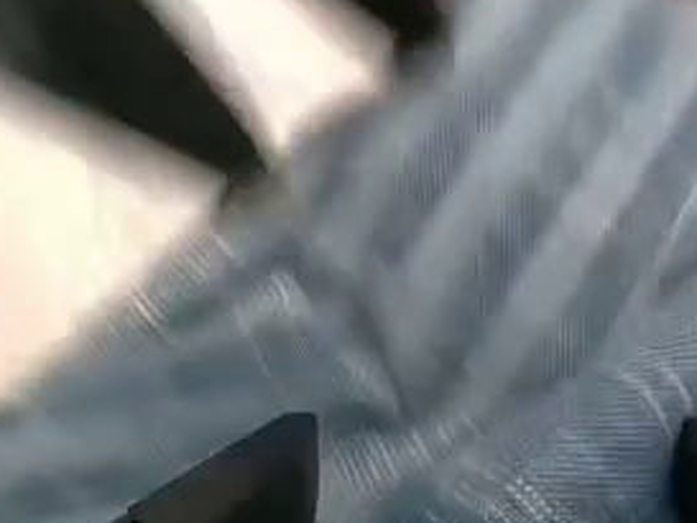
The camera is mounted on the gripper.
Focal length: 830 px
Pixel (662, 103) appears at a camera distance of 15.0 centimeters.
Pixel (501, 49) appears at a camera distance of 16.2 centimeters.
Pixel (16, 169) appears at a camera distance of 36.1 centimeters.
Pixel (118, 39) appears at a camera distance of 12.2 centimeters.
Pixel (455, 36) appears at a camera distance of 16.6 centimeters.
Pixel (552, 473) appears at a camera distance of 10.8 centimeters.
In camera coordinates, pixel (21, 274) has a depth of 32.6 centimeters.
